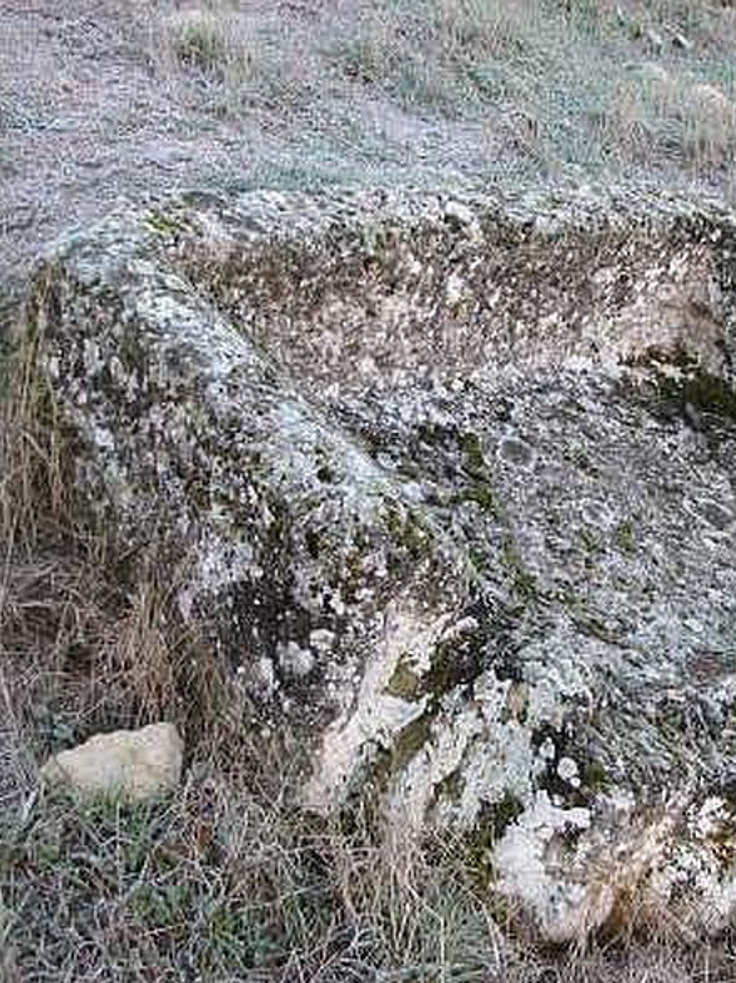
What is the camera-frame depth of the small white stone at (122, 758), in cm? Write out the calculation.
Opposite edges: (43, 777), (184, 749)
Physical span across the line of sight ≈ 27.2 cm
Apparent span = √((184 − 43)² + (777 − 749)²) = 144 px
Focal length ≈ 1290 px
Distance = focal length × physical span ÷ apparent span = 1290 × 27.2 ÷ 144 = 243.7 cm
